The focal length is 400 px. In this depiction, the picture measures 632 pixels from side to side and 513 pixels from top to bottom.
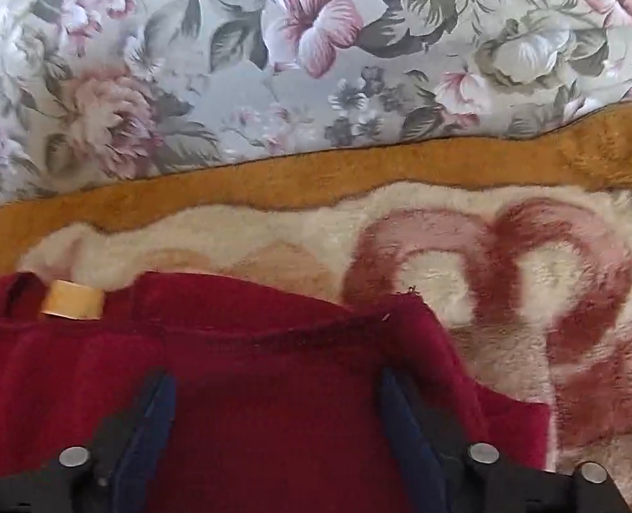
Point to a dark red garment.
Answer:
(268, 438)

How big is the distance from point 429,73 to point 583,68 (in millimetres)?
105

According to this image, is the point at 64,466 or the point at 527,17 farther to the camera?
the point at 527,17

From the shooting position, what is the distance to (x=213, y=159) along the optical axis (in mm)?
262

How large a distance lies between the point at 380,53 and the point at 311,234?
11.7 cm

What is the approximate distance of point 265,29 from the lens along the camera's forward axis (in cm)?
20.8

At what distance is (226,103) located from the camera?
236 mm

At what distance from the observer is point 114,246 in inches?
8.58

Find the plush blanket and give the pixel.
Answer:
(623,335)

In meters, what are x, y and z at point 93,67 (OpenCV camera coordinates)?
(-0.149, -0.134, 0.223)

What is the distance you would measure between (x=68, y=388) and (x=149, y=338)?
0.037m

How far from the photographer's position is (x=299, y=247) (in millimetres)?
188

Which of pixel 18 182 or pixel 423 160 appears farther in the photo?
pixel 18 182

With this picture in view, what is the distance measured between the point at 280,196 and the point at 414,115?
0.322ft

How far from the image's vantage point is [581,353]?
4.90 inches

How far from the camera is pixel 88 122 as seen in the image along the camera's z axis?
0.243m

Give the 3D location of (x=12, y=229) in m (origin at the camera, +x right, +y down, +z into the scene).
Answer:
(-0.249, -0.026, 0.260)

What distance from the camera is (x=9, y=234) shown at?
0.840 feet

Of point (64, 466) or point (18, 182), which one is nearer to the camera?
point (64, 466)
